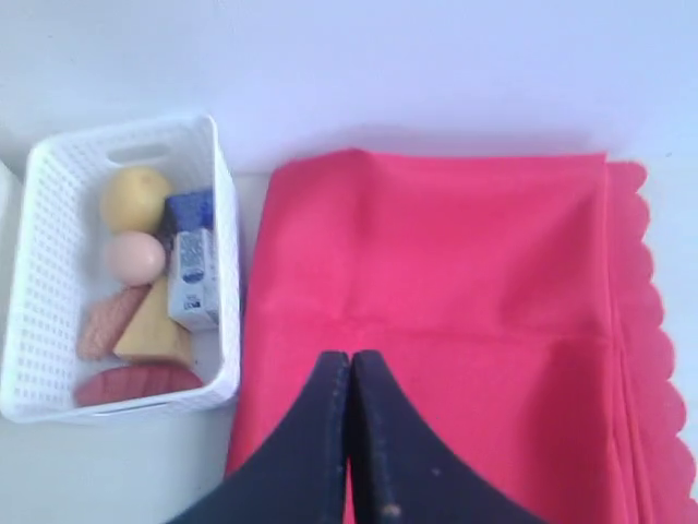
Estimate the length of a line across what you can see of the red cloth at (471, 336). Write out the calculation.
Real size ~ 30.9 cm
Edge pixels: (246, 333), (668, 340)
Apparent size = sqrt((668 - 246)**2 + (340 - 333)**2) = 422 px
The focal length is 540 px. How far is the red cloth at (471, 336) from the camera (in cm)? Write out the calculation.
Depth = focal length * real size / apparent size = 540 * 30.9 / 422 = 39.5 cm
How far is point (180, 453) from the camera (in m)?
0.404
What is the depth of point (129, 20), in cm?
33.1
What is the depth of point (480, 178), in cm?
41.5
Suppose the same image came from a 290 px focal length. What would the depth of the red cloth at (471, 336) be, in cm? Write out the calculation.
Depth = focal length * real size / apparent size = 290 * 30.9 / 422 = 21.2 cm
